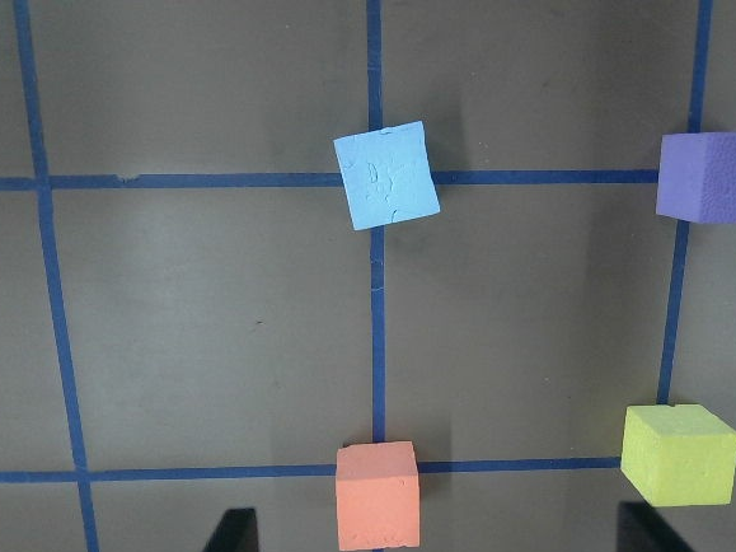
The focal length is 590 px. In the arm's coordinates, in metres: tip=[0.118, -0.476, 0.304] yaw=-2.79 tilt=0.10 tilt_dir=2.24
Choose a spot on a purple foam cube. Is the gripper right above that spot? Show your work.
Purple foam cube: pixel (716, 177)
Spot straight below the gripper: (394, 306)
Error right in the image ≈ 0.214 m
Error up in the image ≈ 0.094 m
Image right, in the arm's axes = (cos(yaw), sin(yaw)) = (cos(-2.79), sin(-2.79)) = (-0.939, -0.344)
Image up, in the arm's axes = (-sin(yaw), cos(yaw)) = (0.344, -0.939)
Move = error right × image right + error up × image up = 0.214 × (-0.939, -0.344) + 0.094 × (0.344, -0.939) = (-0.169, -0.162) m
New position = tip + move = (0.118, -0.476) + (-0.169, -0.162) = (-0.051, -0.638) m
Distance to move = √((-0.169)² + (-0.162)²) = 0.234 m
Lined up (within 0.02 m)? 0.234 ≥ 0.02, so no
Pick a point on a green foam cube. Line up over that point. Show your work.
Green foam cube: pixel (680, 450)
Spot straight below the gripper: (394, 306)
Error right in the image ≈ 0.210 m
Error up in the image ≈ -0.106 m
Image right, in the arm's axes = (cos(yaw), sin(yaw)) = (cos(-2.79), sin(-2.79)) = (-0.939, -0.344)
Image up, in the arm's axes = (-sin(yaw), cos(yaw)) = (0.344, -0.939)
Move = error right × image right + error up × image up = 0.210 × (-0.939, -0.344) + (-0.106) × (0.344, -0.939) = (-0.234, 0.027) m
New position = tip + move = (0.118, -0.476) + (-0.234, 0.027) = (-0.116, -0.449) m
Distance to move = √((-0.234)² + 0.027²) = 0.236 m
Already lined up (within 0.02 m)? 0.236 ≥ 0.02, so no
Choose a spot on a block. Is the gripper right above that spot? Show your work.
Block: pixel (383, 164)
Spot straight below the gripper: (394, 306)
Error right in the image ≈ -0.007 m
Error up in the image ≈ 0.106 m
Image right, in the arm's axes = (cos(yaw), sin(yaw)) = (cos(-2.79), sin(-2.79)) = (-0.939, -0.344)
Image up, in the arm's axes = (-sin(yaw), cos(yaw)) = (0.344, -0.939)
Move = error right × image right + error up × image up = -0.007 × (-0.939, -0.344) + 0.106 × (0.344, -0.939) = (0.043, -0.097) m
New position = tip + move = (0.118, -0.476) + (0.043, -0.097) = (0.161, -0.573) m
Distance to move = √(0.043² + (-0.097)²) = 0.106 m
Lined up (within 0.02 m)? 0.106 ≥ 0.02, so no
